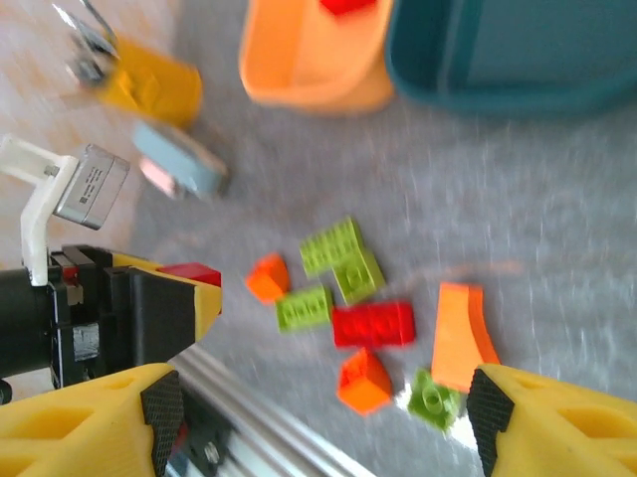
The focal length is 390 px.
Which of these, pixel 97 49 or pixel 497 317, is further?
pixel 97 49

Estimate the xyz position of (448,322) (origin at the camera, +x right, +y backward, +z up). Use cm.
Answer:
(8.2, -25.3, -5.7)

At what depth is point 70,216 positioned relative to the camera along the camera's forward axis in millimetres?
202

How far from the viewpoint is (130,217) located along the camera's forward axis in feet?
2.064

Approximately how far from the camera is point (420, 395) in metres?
0.271

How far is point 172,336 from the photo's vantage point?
224mm

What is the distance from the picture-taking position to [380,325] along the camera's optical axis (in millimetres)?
294

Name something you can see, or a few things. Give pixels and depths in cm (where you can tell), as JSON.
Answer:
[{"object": "pale blue-and-pink block", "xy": [179, 164], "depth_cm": 45.3}, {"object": "yellow pen cup", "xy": [149, 84], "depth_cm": 48.0}, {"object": "red lego", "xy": [189, 271]}]

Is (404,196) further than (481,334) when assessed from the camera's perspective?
Yes

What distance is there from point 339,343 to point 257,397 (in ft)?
0.470

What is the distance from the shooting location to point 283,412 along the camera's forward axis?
1.238ft

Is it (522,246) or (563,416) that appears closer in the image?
(563,416)

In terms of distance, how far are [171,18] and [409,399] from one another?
0.658 meters

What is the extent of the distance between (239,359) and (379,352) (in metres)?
0.179

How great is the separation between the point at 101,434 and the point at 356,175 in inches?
12.19

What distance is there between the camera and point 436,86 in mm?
302

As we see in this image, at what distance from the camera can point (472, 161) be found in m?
0.287

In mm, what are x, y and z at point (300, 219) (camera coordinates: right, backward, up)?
(-23, -391, 16)
